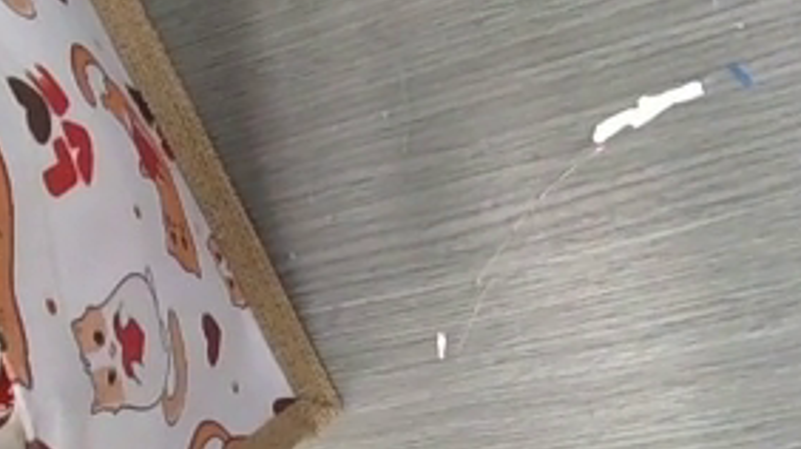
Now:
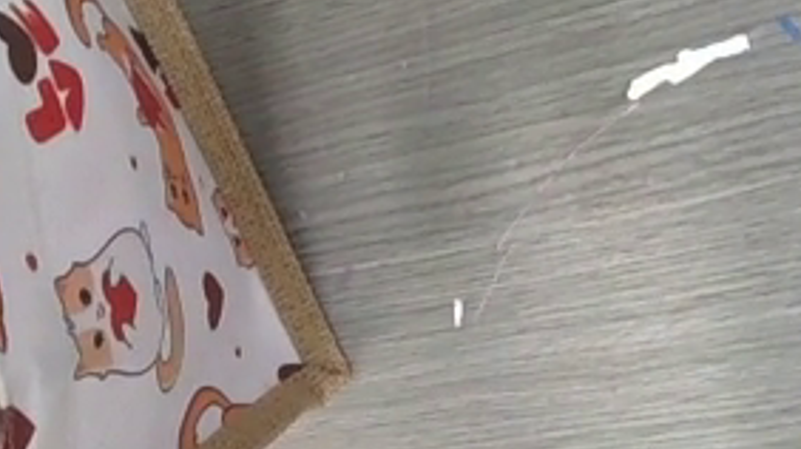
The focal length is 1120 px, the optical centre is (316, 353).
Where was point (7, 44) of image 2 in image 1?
[25, 107]
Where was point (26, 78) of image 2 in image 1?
[43, 138]
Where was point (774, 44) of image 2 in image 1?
[725, 89]
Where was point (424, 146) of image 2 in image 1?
[405, 190]
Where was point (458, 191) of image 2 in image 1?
[438, 231]
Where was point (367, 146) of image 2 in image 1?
[352, 191]
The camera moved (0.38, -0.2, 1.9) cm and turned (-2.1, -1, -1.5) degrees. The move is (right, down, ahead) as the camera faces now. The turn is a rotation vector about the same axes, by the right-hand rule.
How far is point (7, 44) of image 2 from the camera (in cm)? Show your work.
Match in image 1: (25, 107)
Lens distortion: small
Corrected for the turn = (25, 107) rotated by (2.1, 1, 1.5) degrees = (50, 57)
Disparity in x = 50 - 7 = 43 px
Pixels from centre = 50 - 316 = -266 px
Depth = (focal length × move right - pixels from centre × move ahead) / disparity = (1120 × 0.38 - (-266) × 1.9) / 43 = (425.6 - (-505.4)) / 43 = 931 / 43 = 21.7 cm
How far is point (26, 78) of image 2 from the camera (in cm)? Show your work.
Match in image 1: (43, 138)
Lens distortion: small
Corrected for the turn = (43, 138) rotated by (2.1, 1, 1.5) degrees = (68, 89)
Disparity in x = 68 - 26 = 42 px
Pixels from centre = 68 - 316 = -248 px
Depth = (focal length × move right - pixels from centre × move ahead) / disparity = (1120 × 0.38 - (-248) × 1.9) / 42 = (425.6 - (-471.2)) / 42 = 896.8 / 42 = 21.4 cm
